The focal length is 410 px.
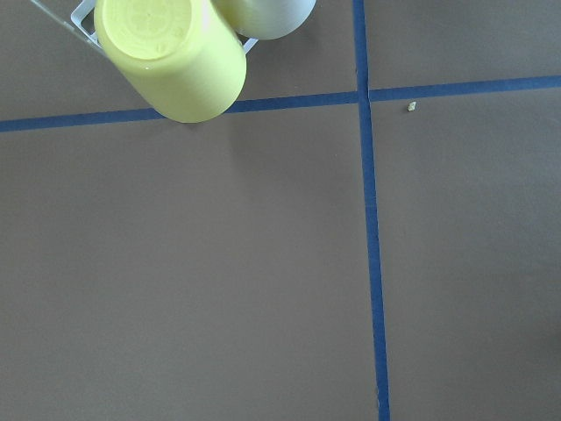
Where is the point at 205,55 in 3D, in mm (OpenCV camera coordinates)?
(-38, -79, 206)

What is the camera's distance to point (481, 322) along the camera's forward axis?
1.134ft

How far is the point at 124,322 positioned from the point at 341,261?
19.8 centimetres

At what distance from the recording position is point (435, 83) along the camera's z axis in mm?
342

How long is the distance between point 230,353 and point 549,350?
0.891 feet

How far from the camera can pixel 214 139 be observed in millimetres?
352

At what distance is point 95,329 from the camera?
1.189 feet

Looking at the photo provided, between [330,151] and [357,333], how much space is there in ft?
0.520

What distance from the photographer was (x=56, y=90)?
358mm

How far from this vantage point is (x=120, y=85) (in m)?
0.354

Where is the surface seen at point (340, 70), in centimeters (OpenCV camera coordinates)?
(5.1, -12.1, 34.6)

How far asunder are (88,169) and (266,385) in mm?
245

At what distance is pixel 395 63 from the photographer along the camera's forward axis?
1.125ft

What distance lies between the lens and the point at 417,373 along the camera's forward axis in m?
0.350

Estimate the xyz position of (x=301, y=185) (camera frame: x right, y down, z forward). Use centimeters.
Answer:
(1.7, -2.4, 35.0)

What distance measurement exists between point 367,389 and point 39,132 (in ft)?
1.197

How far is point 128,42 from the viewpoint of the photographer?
0.636 ft

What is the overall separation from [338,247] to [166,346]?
0.575 ft
